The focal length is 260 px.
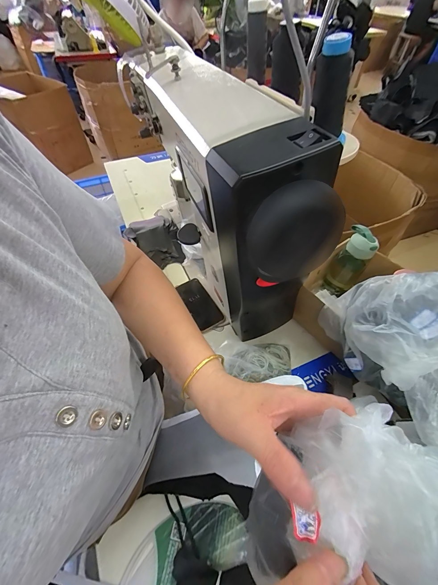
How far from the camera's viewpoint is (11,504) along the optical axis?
140mm

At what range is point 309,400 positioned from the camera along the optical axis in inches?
8.38

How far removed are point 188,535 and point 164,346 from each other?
30.8 centimetres

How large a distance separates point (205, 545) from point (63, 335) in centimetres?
39.5

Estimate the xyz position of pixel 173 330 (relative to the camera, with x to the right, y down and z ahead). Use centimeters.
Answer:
(-5.0, 4.2, 29.1)

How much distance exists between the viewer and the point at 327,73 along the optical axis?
316mm

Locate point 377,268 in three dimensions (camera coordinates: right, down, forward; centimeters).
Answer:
(39.7, -6.1, 65.8)

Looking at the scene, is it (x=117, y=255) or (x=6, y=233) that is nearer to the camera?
(x=6, y=233)

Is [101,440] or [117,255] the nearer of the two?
[101,440]

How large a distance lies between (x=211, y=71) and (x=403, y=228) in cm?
111.0

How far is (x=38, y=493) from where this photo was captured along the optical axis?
15.0cm

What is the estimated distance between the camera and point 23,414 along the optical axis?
0.148 m

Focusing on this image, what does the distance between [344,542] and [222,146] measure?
13.49 inches

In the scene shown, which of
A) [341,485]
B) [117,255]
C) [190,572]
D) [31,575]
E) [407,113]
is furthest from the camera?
[407,113]

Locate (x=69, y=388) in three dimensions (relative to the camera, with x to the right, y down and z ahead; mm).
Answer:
(-97, 62, 169)

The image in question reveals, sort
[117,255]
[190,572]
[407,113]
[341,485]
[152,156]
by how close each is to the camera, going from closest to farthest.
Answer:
[341,485] < [117,255] < [190,572] < [152,156] < [407,113]

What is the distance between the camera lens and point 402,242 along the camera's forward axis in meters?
2.096

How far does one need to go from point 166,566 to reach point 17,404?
0.384 meters

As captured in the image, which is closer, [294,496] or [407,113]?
[294,496]

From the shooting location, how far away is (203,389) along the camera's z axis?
0.235 metres

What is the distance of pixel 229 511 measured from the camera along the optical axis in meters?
0.396

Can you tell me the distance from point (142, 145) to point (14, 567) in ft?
8.678

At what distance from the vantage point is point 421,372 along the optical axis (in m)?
0.359
